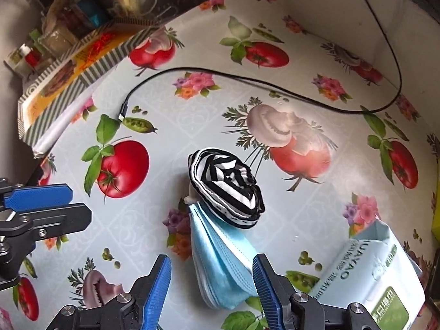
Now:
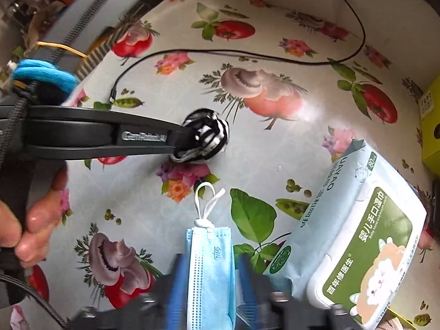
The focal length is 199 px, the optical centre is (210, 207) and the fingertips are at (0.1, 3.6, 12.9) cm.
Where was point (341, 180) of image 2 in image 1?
[357, 273]
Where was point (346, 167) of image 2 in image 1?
[365, 258]
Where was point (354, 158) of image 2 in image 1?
[375, 250]
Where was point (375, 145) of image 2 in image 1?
[391, 214]
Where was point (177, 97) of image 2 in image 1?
[195, 130]
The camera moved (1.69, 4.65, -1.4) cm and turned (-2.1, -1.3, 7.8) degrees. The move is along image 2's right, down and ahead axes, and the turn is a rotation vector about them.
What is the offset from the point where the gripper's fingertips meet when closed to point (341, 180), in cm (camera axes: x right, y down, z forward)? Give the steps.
Match in image 1: (357, 273)
Lens distortion: too large to triangulate
Depth by eye ≈ 11.8 cm
Right of the camera ≈ 9.2 cm
Down from the camera ≈ -1.9 cm
Offset = (right, down, depth) − fingertips = (9.2, -1.9, 11.8) − (0.1, 3.6, 12.9) = (9.1, -5.5, -1.1) cm
Is that point where the fingertips would close? no
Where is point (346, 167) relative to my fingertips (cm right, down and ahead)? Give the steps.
Match in image 1: (365, 258)
Lens distortion: too large to triangulate
Depth by eye ≈ 12.0 cm
Right of the camera ≈ 10.0 cm
Down from the camera ≈ -3.0 cm
Offset = (right, down, depth) − fingertips = (10.0, -3.0, 12.0) − (0.1, 3.6, 12.9) = (9.9, -6.6, -0.9) cm
Is that point where the fingertips would close? no
